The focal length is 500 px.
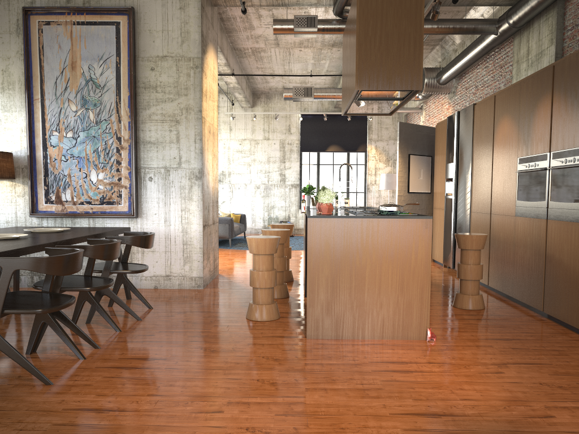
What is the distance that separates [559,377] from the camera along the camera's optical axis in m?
4.07

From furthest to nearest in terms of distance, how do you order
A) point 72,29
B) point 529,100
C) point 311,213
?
1. point 72,29
2. point 529,100
3. point 311,213

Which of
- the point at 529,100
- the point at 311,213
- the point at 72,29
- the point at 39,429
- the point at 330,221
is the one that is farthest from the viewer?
the point at 72,29

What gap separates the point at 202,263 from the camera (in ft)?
25.4

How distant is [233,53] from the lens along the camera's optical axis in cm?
1329

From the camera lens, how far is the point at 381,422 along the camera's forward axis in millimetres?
3229

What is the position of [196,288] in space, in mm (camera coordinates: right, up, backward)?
(-1441, -858, -7766)

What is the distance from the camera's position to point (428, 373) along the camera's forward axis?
4.13 metres

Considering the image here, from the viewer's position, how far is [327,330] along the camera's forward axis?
16.7 ft

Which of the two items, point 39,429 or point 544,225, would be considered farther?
point 544,225

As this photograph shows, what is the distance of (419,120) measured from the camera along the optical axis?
636 inches

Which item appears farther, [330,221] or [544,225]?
[544,225]

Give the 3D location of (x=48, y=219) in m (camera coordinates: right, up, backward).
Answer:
(-3.72, 0.21, -7.73)

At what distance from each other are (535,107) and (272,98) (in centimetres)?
1322

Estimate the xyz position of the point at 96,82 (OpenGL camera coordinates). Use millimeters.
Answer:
(-2881, 2252, -7500)

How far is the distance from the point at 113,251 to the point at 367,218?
8.28 ft

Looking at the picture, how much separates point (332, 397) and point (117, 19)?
254 inches

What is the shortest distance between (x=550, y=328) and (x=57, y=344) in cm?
521

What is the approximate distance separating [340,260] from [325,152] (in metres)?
14.1

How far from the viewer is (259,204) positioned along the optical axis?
18.8m

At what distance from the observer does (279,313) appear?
620 centimetres

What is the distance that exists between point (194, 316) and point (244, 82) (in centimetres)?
1146

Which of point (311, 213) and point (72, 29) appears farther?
point (72, 29)
